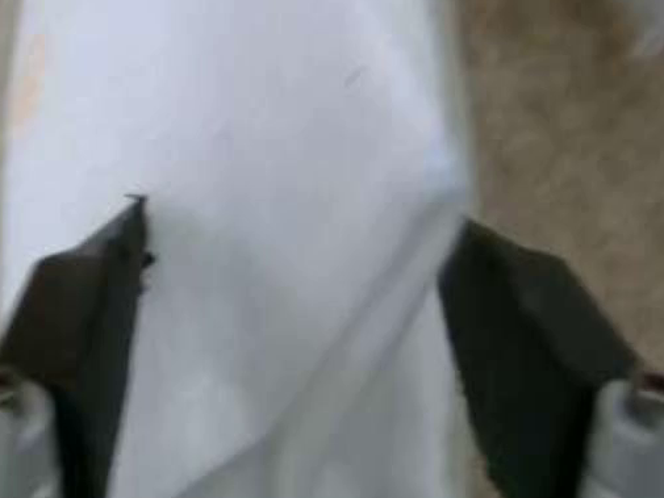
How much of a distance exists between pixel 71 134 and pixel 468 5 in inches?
4.50

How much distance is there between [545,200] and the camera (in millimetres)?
182

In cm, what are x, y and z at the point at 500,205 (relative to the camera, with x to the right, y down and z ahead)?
(4.4, -0.9, 17.9)

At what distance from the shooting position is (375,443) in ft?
0.53

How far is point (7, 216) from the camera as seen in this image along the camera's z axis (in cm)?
15.2

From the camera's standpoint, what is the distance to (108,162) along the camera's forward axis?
157 mm

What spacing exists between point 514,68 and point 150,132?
0.10 meters

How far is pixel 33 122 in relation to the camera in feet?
0.52

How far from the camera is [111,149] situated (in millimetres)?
157

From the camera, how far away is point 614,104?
0.19m

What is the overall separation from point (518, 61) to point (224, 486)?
0.12 meters

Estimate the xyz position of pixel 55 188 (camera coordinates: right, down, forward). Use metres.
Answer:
(-0.071, -0.012, 0.156)

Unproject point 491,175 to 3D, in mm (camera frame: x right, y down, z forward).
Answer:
(42, -15, 182)

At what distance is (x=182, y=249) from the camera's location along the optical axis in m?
0.15

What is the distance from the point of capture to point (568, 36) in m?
0.19

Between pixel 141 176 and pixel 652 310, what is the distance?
13.8 cm

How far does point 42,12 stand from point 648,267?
173 mm
